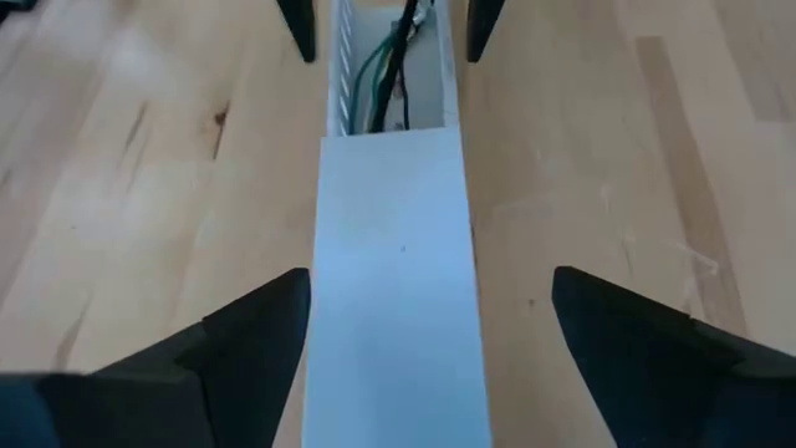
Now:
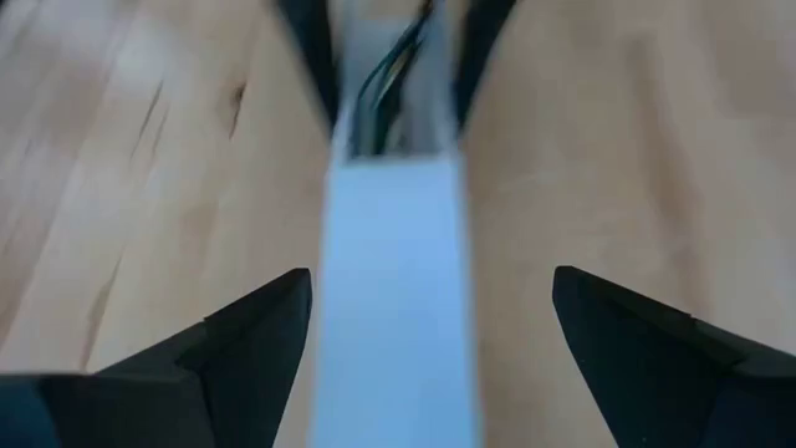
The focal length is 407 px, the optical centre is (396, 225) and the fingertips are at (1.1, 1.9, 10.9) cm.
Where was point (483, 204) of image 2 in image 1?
[482, 223]
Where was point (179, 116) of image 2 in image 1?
[163, 135]
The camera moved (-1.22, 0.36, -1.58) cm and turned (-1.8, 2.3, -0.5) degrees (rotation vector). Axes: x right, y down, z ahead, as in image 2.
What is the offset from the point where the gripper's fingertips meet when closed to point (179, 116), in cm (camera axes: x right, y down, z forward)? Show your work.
Same point in image 1: (163, 135)
Lens distortion: small
Without the rotation = (163, 135) rotated by (1.8, -2.3, 0.5) degrees = (140, 117)
Shift in x = 140 - 179 = -39 px
Pixels from centre = 140 - 396 = -256 px
Depth = (focal length × move right - pixels from centre × move ahead) / shift = (407 × (-1.22) - (-256) × (-1.58)) / (-39) = (-496.54 - 404.48) / (-39) = -901.02 / (-39) = 23.1 cm
Right of the camera ≈ -12.5 cm
Down from the camera ≈ -6.3 cm
Offset = (right, down, depth) - fingertips = (-12.5, -6.3, 23.1) - (1.1, 1.9, 10.9) = (-13.6, -8.2, 12.2) cm
Would the fingertips close on that exact spot? no
